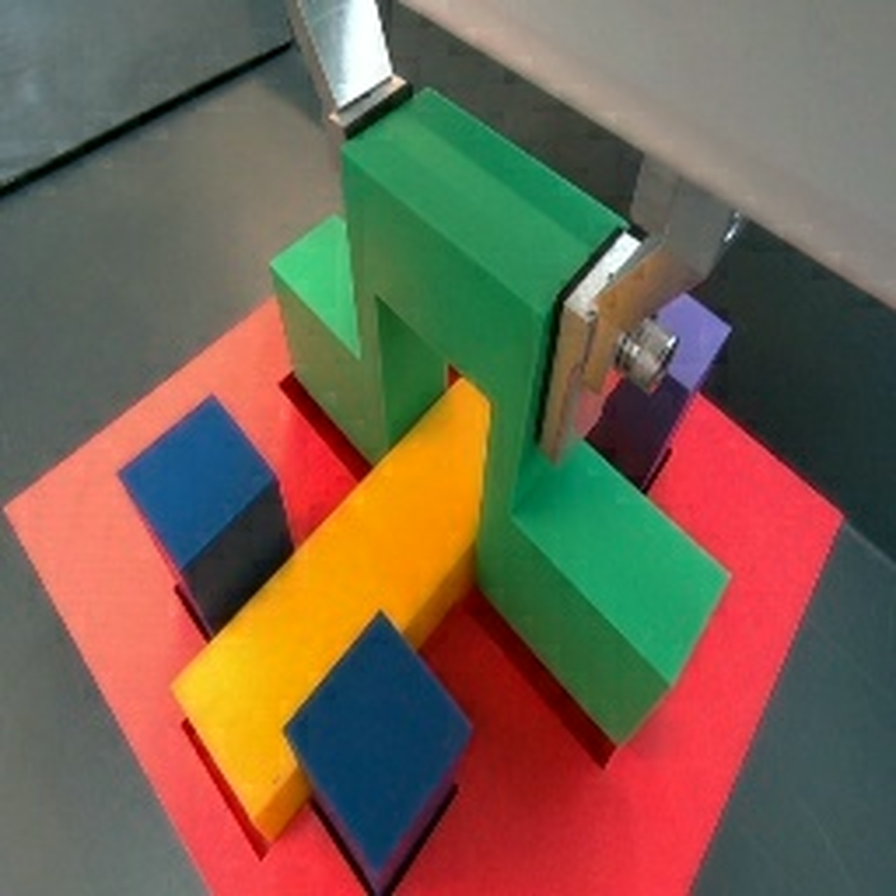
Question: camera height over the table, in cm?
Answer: 23.3 cm

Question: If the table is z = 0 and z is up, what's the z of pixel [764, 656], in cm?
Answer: 5.4 cm

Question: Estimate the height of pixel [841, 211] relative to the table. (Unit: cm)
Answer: 19.9 cm

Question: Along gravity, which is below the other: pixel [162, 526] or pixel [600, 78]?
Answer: Pixel [162, 526]

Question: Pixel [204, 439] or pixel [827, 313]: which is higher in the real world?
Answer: Pixel [204, 439]

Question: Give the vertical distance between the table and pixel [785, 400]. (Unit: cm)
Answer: 2.6 cm

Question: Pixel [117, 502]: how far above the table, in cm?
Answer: 5.3 cm

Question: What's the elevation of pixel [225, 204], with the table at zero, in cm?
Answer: 0.0 cm

